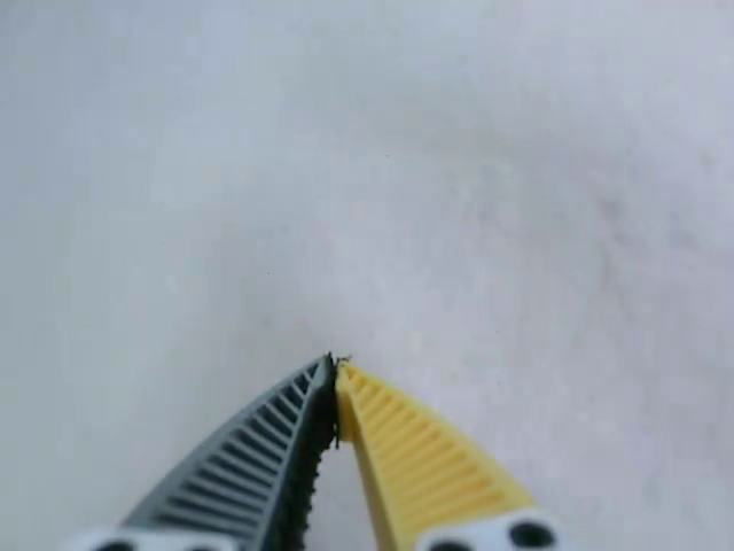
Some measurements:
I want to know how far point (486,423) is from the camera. 0.160 meters
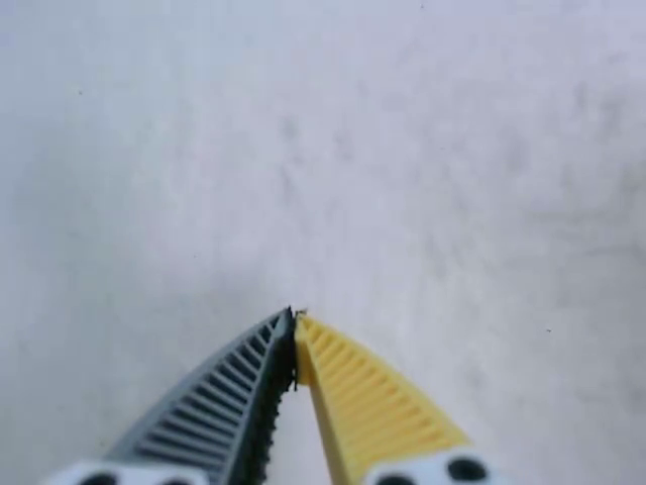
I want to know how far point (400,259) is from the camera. 0.162 meters
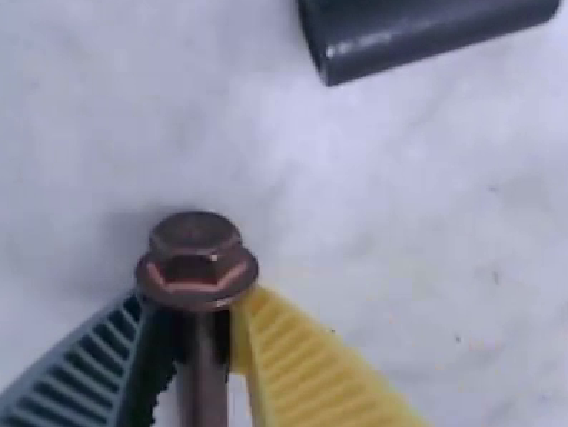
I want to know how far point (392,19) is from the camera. 0.102 meters
